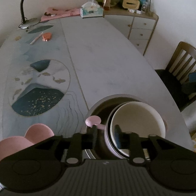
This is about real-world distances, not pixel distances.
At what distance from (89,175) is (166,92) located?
400 mm

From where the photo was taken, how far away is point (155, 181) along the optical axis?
37 millimetres

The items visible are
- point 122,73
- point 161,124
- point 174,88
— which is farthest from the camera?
point 174,88

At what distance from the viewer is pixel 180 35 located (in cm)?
68.1

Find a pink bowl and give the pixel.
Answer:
(106, 140)

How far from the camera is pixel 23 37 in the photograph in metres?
0.532

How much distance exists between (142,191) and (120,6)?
127.2 centimetres

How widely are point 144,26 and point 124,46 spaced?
0.710 m

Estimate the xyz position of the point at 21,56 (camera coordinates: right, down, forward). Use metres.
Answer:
(-0.376, -0.202, 0.427)

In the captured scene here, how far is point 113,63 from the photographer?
0.410 m

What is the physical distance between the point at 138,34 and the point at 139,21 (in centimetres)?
17.0

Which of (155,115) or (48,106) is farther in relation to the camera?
(48,106)

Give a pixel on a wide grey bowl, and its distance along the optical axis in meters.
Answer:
(97, 105), 0.246 meters

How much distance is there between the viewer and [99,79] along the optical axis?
0.365 m

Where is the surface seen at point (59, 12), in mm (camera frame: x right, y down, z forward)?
(-359, -757, 751)

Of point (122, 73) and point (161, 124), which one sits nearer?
point (161, 124)

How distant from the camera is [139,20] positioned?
0.821 meters

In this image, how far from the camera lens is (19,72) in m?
0.371

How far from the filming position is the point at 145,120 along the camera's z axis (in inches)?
6.79
